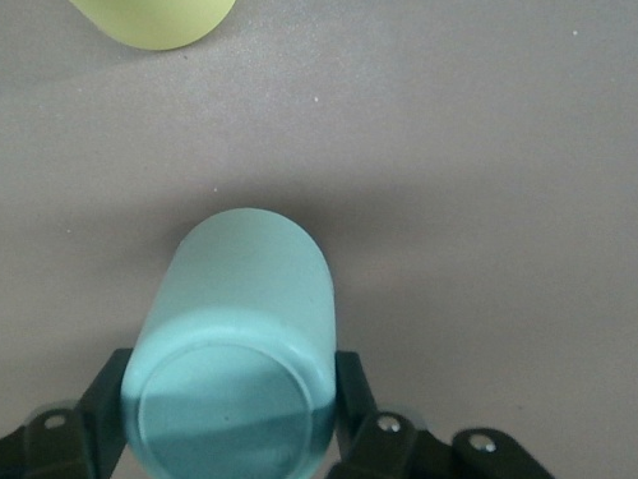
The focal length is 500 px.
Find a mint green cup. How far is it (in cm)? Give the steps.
Pixel: (227, 386)
Endpoints: (133, 354), (333, 354)
Size in pixels = 333 - 133 = 200 px
Actual size ≈ 5.2 cm
Distance from the camera = focal length × actual size / size in pixels = 500 × 5.2 / 200 = 13.0 cm
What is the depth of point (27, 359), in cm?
22.7
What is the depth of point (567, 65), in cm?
20.4
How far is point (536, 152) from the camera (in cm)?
20.8
